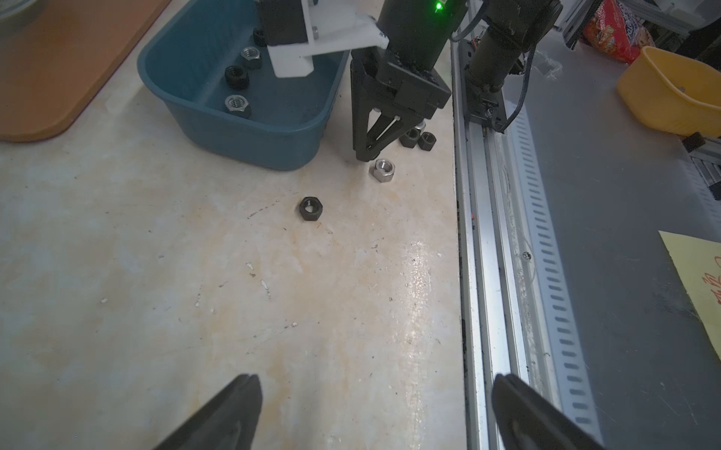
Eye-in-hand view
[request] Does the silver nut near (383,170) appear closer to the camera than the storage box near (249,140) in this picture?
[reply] No.
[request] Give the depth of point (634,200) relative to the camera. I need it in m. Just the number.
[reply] 0.387
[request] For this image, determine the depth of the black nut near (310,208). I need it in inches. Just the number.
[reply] 10.1
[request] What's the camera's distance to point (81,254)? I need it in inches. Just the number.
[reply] 7.8
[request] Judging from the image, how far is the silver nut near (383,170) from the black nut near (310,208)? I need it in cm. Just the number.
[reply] 9.8
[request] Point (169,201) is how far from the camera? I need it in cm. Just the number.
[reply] 22.9
